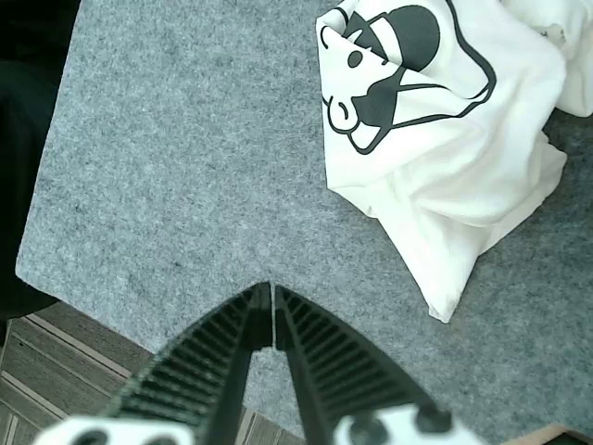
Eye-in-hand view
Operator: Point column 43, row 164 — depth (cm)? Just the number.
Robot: 37.4
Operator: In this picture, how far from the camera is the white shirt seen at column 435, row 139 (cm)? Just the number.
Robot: 21.7
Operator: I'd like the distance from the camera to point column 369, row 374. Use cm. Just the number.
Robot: 9.4
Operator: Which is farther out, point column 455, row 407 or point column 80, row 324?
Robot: point column 80, row 324
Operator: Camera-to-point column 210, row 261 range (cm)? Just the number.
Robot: 32.1
